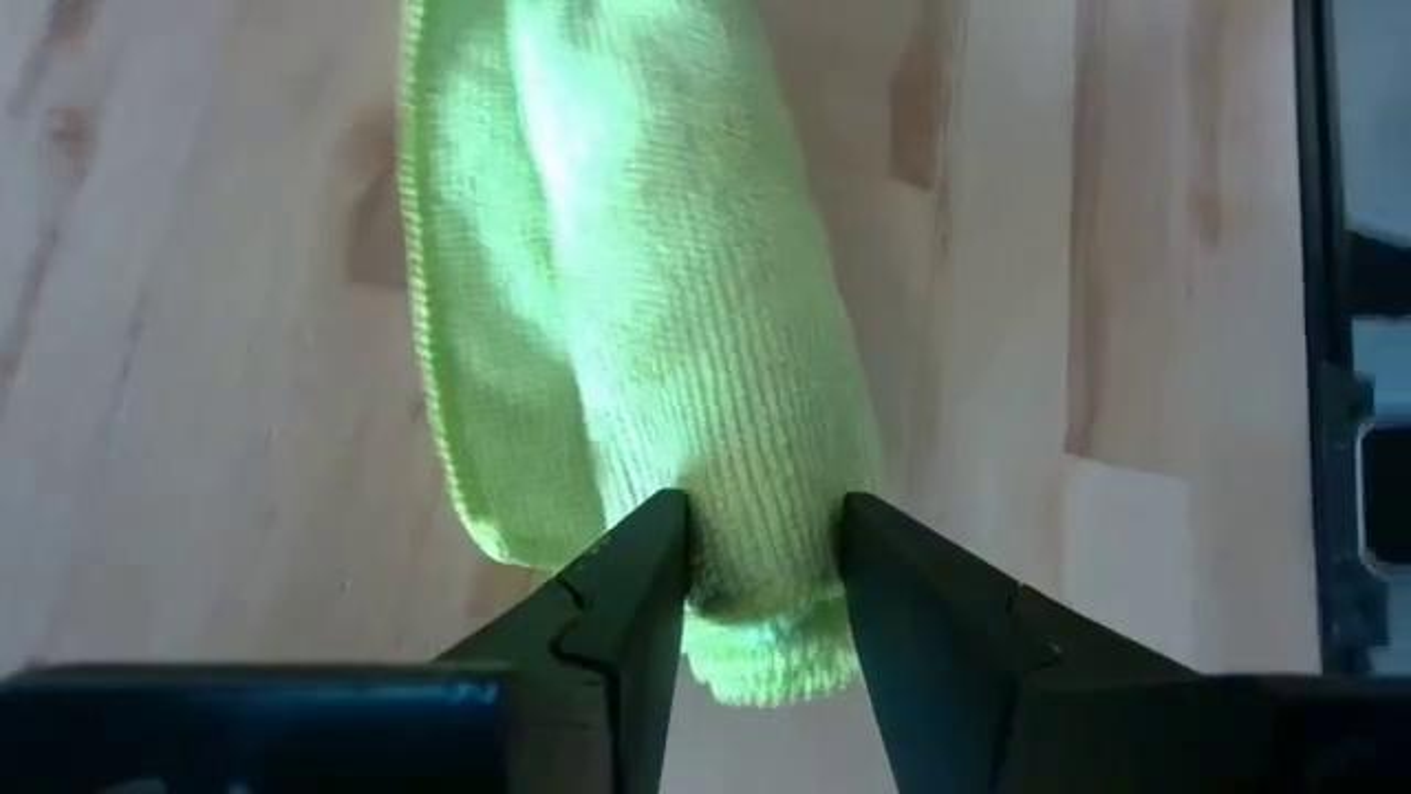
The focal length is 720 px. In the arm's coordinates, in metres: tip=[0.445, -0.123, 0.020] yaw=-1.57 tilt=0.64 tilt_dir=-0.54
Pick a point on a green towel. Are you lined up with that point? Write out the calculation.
Green towel: at (633, 340)
Spot straight below the gripper: (777, 528)
Error right in the image ≈ -0.023 m
Error up in the image ≈ 0.028 m
Image right, in the arm's axes = (cos(yaw), sin(yaw)) = (cos(-1.57), sin(-1.57)) = (0.001, -1.000)
Image up, in the arm's axes = (-sin(yaw), cos(yaw)) = (1.000, 0.001)
Move = error right × image right + error up × image up = -0.023 × (0.001, -1.000) + 0.028 × (1.000, 0.001) = (0.028, 0.023) m
Goal = tip + move = (0.445, -0.123) + (0.028, 0.023) = (0.473, -0.100) m
Distance to move = √(0.028² + 0.023²) = 0.036 m
Lined up (within 0.02 m)? 0.036 ≥ 0.02, so no
